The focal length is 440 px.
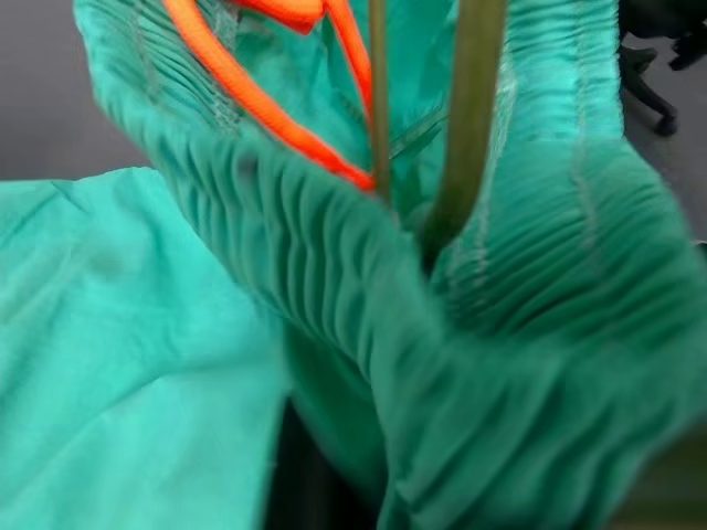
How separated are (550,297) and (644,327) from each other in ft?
0.045

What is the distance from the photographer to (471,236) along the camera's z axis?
8.2cm

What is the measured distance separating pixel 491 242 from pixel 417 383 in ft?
0.117

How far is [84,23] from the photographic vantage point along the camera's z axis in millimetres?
70

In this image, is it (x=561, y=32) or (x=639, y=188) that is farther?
(x=561, y=32)

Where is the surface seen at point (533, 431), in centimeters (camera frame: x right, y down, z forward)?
(2.3, 2.0, 5.3)

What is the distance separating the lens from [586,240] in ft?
0.249

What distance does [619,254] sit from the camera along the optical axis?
2.85 inches

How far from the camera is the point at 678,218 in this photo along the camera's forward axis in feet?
0.232

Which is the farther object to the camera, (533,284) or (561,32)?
(561,32)

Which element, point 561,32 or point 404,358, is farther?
point 561,32

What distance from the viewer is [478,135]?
66 mm

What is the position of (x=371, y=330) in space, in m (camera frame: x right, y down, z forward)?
(0.003, 0.009, 0.063)

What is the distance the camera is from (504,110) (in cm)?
9.6

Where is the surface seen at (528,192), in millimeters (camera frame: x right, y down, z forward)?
(35, -15, 85)

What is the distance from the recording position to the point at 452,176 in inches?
2.75

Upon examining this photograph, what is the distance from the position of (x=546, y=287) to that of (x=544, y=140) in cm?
3.6

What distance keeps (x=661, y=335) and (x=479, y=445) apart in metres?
0.031

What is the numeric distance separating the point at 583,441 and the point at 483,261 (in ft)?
0.115

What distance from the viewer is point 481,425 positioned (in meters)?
0.055
